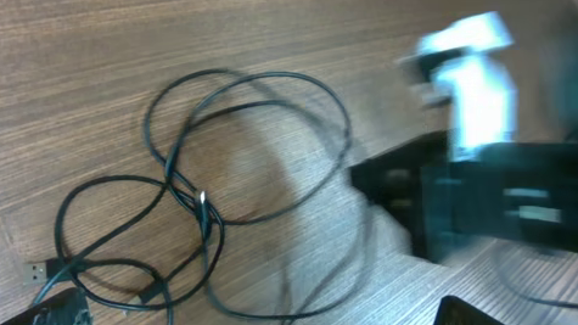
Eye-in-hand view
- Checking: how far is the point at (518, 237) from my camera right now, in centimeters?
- Its depth is about 21.3 centimeters.
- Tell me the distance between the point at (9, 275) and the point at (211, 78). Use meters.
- I get 0.197 meters.
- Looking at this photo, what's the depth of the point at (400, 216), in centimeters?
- Somewhere near 24.8 centimeters.
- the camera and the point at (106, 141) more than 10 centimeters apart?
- Yes
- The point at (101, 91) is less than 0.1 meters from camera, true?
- No
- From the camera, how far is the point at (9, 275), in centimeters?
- About 22.3 centimeters.
